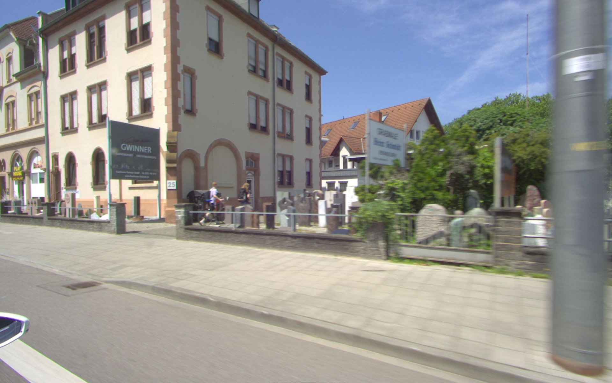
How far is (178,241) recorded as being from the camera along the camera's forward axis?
9.05 metres

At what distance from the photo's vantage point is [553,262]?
4780 mm

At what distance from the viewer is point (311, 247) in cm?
702

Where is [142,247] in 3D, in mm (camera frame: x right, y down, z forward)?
(-4339, 1277, 8315)

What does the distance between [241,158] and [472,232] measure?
14.7 m

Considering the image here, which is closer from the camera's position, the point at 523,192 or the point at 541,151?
the point at 541,151

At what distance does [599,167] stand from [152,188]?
16049 millimetres

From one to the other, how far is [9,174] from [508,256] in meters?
32.0

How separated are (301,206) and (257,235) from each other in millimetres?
3679

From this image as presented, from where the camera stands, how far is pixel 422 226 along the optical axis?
243 inches

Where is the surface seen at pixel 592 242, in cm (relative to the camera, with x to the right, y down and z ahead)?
(223, 33, 244)

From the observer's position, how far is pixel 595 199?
241 cm

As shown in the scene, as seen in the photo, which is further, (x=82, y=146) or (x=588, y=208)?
(x=82, y=146)

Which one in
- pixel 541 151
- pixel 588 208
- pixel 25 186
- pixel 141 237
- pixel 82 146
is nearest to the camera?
pixel 588 208

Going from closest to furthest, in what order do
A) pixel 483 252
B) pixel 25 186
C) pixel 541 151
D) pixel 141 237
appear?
pixel 483 252
pixel 141 237
pixel 541 151
pixel 25 186

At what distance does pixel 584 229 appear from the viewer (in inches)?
96.3

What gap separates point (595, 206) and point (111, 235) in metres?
12.1

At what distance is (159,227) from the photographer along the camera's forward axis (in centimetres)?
1276

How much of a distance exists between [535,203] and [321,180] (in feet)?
57.8

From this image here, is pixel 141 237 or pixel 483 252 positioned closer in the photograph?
pixel 483 252

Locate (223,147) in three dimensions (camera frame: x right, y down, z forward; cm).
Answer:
(-456, -262, 1721)

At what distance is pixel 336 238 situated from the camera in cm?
667

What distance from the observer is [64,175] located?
19.5 metres
